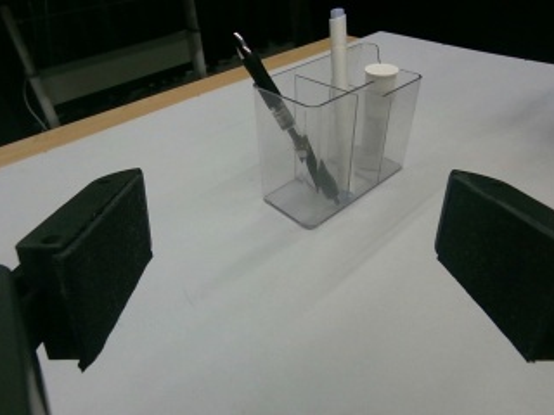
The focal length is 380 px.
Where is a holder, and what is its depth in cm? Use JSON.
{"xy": [354, 121], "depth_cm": 25.9}
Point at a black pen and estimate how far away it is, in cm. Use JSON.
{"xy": [324, 180], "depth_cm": 27.1}
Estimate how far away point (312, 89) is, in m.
0.277
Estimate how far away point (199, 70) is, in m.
1.905
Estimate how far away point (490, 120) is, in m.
0.409
